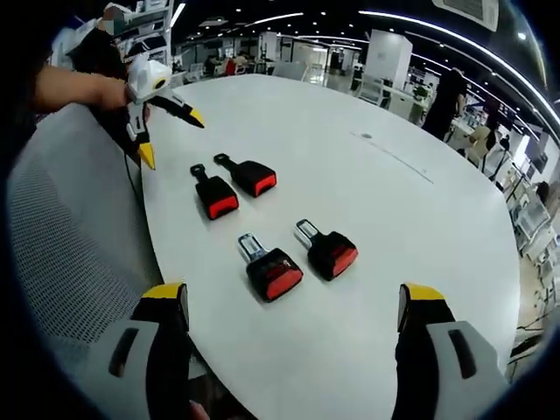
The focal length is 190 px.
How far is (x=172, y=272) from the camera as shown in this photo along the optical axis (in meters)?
0.193

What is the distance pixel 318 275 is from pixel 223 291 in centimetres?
11.5

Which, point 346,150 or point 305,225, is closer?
point 305,225

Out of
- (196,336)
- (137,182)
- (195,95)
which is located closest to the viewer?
(196,336)

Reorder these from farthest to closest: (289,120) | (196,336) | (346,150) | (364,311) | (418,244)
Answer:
1. (289,120)
2. (346,150)
3. (418,244)
4. (364,311)
5. (196,336)

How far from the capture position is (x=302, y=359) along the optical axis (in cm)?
14.1

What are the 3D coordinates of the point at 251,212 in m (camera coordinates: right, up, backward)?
(-0.053, -0.004, -0.279)

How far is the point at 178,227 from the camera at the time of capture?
0.243 metres

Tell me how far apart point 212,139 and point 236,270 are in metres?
0.387

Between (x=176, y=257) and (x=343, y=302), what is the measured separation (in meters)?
0.218

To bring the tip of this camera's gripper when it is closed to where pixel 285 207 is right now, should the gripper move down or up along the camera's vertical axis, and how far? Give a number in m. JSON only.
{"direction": "up", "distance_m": 0.064}

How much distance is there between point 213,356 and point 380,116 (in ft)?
3.587

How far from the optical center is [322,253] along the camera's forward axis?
0.689ft

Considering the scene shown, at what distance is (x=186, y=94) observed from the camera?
0.960 meters

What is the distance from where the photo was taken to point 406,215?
0.305 m

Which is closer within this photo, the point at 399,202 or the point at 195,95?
the point at 399,202

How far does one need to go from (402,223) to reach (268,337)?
0.285 metres

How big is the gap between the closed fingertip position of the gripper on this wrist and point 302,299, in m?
0.077

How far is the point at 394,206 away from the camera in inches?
12.54

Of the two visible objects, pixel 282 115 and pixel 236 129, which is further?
pixel 282 115

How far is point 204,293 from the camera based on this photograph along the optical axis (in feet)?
0.596

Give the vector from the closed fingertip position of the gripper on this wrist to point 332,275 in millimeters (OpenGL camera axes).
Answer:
(48, -14, -74)

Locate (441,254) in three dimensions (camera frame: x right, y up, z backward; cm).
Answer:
(28.4, -8.2, -24.3)

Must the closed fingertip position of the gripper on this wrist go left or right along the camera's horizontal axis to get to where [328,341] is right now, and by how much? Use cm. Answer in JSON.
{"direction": "right", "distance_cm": 4.0}

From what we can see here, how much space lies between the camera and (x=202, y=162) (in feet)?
1.220

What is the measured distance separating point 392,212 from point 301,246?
0.194 m

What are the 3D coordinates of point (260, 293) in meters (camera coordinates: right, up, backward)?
(-0.028, -0.091, -0.184)
